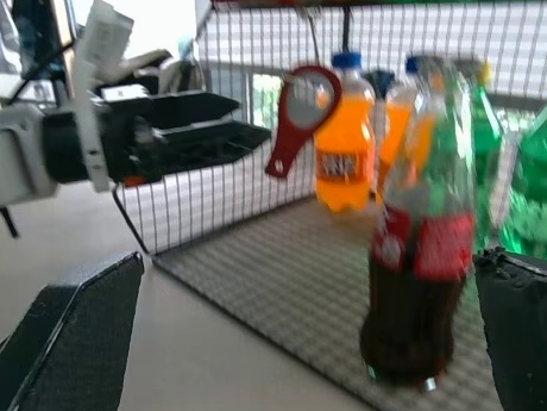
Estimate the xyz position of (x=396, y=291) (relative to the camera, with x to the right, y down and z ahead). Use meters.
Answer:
(0.064, 0.045, 0.246)

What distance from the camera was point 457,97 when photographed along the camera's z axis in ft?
0.74

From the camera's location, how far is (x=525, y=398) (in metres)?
0.08

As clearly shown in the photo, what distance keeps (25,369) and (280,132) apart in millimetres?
301

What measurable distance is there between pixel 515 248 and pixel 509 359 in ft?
0.97

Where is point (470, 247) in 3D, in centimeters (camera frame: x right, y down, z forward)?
(9.9, 2.1, 23.9)

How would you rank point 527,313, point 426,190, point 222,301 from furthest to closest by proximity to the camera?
point 222,301 > point 426,190 > point 527,313

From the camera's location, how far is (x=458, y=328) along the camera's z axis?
1.008 ft

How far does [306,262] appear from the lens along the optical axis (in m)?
0.39

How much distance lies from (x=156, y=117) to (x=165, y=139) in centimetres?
3.2

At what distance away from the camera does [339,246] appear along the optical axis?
1.369ft

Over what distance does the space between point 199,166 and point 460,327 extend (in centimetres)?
20.3

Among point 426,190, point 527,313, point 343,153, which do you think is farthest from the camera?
point 343,153

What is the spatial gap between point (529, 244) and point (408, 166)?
6.13 inches

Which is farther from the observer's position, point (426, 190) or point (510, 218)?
point (510, 218)

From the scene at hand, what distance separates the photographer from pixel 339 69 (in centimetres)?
45.9

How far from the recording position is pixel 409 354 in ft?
0.82

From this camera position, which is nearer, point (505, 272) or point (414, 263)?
point (505, 272)

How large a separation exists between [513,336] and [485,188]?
28.9 cm

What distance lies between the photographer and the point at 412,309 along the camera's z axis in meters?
0.24

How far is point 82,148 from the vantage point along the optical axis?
0.932 ft

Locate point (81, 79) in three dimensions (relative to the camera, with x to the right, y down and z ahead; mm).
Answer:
(-112, -73, 272)

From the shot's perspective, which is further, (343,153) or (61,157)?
(343,153)
